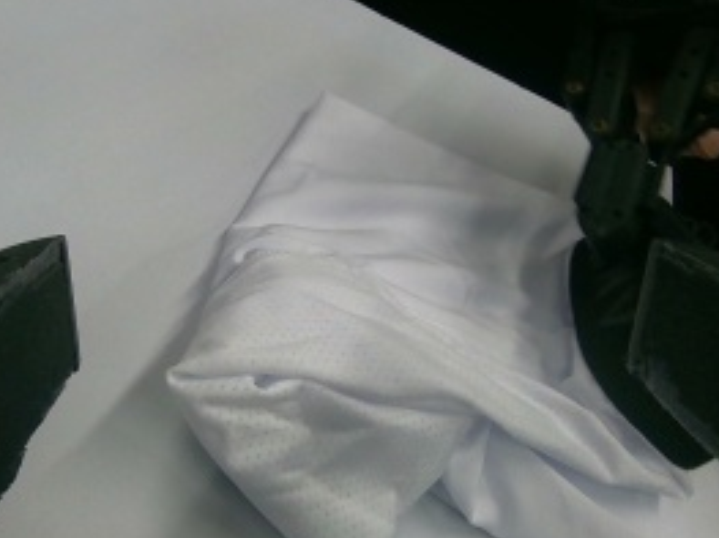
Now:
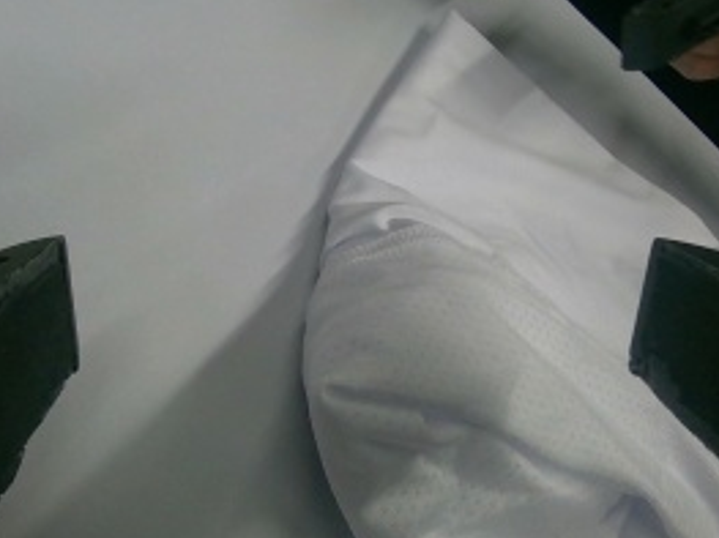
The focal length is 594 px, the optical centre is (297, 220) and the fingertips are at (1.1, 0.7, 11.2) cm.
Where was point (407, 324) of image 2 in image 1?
[242, 320]
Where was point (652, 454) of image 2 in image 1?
[474, 372]
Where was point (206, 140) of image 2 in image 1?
[112, 235]
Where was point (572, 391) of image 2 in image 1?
[392, 344]
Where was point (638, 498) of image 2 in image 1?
[479, 413]
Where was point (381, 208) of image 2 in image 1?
[240, 248]
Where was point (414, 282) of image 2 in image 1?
[251, 292]
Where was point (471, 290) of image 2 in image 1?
[298, 288]
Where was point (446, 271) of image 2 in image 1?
[281, 279]
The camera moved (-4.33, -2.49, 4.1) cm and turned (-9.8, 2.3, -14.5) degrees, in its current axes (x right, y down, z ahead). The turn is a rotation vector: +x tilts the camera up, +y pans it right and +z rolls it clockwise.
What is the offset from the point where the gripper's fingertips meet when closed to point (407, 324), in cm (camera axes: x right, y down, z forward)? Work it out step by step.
Match in image 1: (242, 320)
Lens distortion: small
With the camera's turn undone = (242, 320) rotated by (9.8, -2.3, 14.5) degrees = (208, 199)
Disparity in x = 208 - 407 = -199 px
Pixels from centre = 208 - 297 = -89 px
Depth = (focal length * move right - pixels from centre * move ahead) / disparity = (594 * (-4.33) - (-89) * 4.1) / (-199) = (-2572.02 - (-364.9)) / (-199) = -2207.12 / (-199) = 11.1 cm
Right of the camera = (x - centre x) * depth / focal length = (407 - 297) * 11.1 / 594 = 2.1 cm
Down from the camera = (y - centre y) * depth / focal length = (324 - 220) * 11.1 / 594 = 1.9 cm
Offset = (right, down, depth) - fingertips = (2.1, 1.9, 11.1) - (1.1, 0.7, 11.2) = (1.0, 1.2, -0.1) cm
Between the fingers? maybe
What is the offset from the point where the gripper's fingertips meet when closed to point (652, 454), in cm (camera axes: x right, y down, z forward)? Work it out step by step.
Match in image 1: (474, 372)
Lens distortion: small
With the camera's turn undone = (474, 372) rotated by (9.8, -2.3, 14.5) degrees = (414, 302)
Disparity in x = 414 - 652 = -238 px
Pixels from centre = 414 - 297 = 117 px
Depth = (focal length * move right - pixels from centre * move ahead) / disparity = (594 * (-4.33) - 117 * 4.1) / (-238) = (-2572.02 - 479.7) / (-238) = -3051.72 / (-238) = 12.8 cm
Right of the camera = (x - centre x) * depth / focal length = (652 - 297) * 12.8 / 594 = 7.6 cm
Down from the camera = (y - centre y) * depth / focal length = (454 - 220) * 12.8 / 594 = 5.0 cm
Offset = (right, down, depth) - fingertips = (7.6, 5.0, 12.8) - (1.1, 0.7, 11.2) = (6.5, 4.3, 1.6) cm
Between the fingers? no
